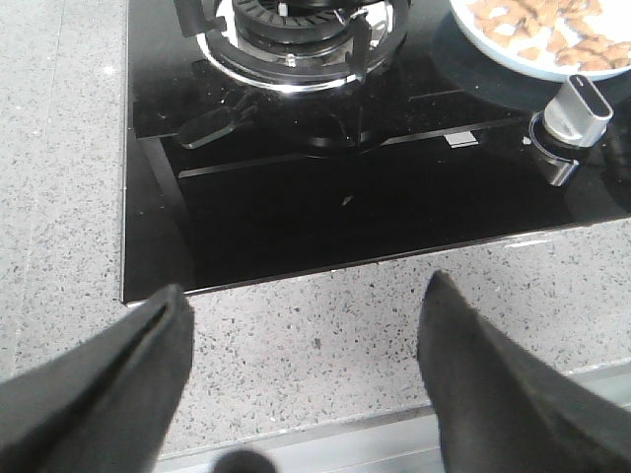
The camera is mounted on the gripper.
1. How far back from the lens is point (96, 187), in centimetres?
33.5 centimetres.
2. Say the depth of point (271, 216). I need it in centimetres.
31.7 centimetres.
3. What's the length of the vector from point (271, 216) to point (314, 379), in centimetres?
10.7 centimetres.
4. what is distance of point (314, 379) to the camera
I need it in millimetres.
262 millimetres.
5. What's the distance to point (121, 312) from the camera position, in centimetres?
28.5 centimetres.
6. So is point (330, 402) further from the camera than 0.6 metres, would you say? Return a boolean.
False
